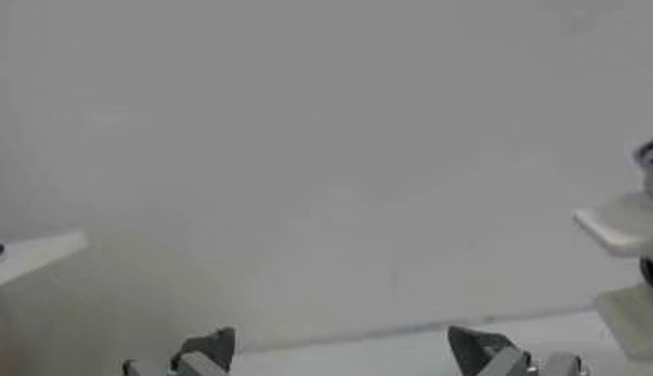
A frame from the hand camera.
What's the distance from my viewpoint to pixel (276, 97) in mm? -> About 649 mm.
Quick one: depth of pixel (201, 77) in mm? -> About 660 mm.
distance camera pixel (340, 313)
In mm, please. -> About 678 mm.
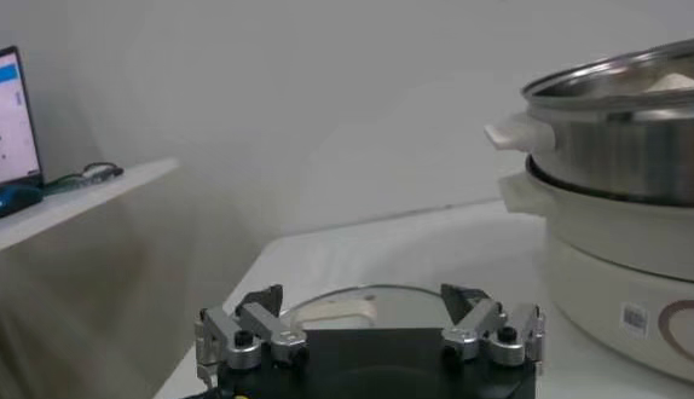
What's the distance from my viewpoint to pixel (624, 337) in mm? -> About 313 mm.
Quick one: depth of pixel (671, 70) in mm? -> About 428 mm.
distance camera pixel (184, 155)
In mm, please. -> About 776 mm.
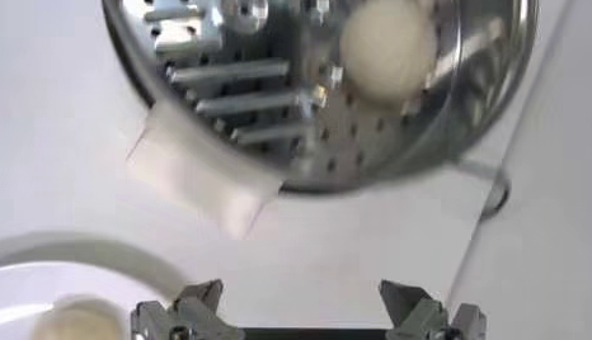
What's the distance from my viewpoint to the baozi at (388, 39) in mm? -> About 296 mm.
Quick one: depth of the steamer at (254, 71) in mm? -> About 307 mm.
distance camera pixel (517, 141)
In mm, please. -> About 559 mm.
